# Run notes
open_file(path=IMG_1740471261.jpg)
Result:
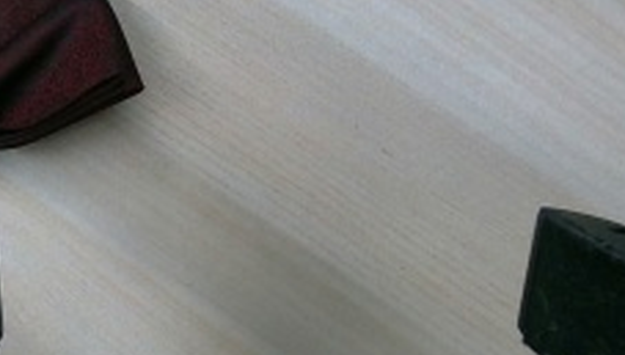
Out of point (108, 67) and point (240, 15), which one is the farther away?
point (240, 15)

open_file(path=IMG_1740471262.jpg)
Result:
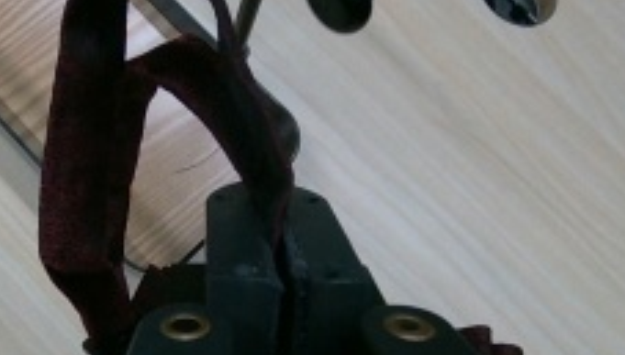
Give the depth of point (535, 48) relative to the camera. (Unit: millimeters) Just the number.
365

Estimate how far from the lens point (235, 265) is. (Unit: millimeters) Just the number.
82

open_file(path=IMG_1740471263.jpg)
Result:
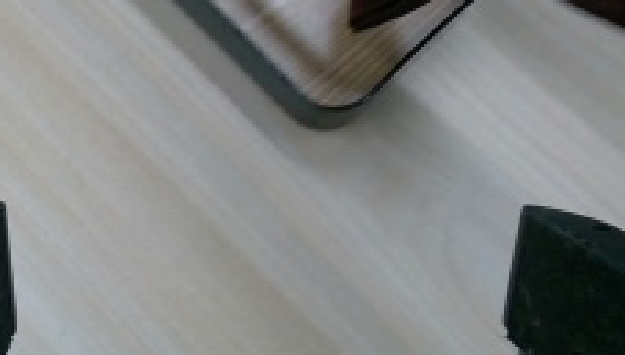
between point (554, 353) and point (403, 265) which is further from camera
point (403, 265)

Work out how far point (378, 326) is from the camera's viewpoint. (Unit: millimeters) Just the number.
242

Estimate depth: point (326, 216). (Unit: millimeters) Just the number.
249

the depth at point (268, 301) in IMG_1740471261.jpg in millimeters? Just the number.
159

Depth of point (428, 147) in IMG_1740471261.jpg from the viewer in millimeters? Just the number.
167

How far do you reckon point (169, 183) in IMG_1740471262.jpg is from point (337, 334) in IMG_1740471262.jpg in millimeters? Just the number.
202

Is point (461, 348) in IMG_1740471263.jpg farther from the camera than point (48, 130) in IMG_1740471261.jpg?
Yes.

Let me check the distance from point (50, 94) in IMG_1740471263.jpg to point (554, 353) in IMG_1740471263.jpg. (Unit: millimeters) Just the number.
219

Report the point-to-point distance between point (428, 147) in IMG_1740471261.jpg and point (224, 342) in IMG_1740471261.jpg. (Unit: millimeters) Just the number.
75

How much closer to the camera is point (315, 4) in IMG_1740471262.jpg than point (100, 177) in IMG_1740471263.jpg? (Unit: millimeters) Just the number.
133

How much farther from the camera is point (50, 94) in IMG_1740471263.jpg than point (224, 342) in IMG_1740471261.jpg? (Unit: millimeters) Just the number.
87

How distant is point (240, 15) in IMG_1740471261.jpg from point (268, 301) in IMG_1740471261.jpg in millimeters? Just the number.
78

